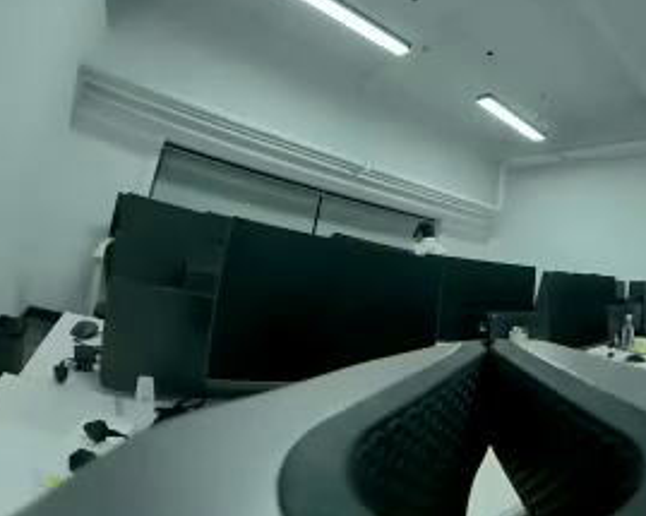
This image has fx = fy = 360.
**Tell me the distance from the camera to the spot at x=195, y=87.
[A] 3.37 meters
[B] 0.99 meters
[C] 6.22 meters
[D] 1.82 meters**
[A] 3.37 meters

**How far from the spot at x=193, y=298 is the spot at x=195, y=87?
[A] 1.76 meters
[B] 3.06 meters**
[B] 3.06 meters

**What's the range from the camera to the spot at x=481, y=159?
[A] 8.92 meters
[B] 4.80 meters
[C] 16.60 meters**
[B] 4.80 meters

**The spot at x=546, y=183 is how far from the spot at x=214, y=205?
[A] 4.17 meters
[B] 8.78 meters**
[A] 4.17 meters

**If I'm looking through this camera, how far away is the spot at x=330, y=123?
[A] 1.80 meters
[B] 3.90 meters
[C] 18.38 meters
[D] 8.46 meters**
[B] 3.90 meters

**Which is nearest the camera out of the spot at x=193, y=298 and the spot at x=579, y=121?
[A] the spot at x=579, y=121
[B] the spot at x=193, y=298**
[B] the spot at x=193, y=298

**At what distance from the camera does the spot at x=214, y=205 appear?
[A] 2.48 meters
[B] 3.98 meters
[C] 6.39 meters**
[B] 3.98 meters

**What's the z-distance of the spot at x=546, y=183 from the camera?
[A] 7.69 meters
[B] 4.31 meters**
[B] 4.31 meters

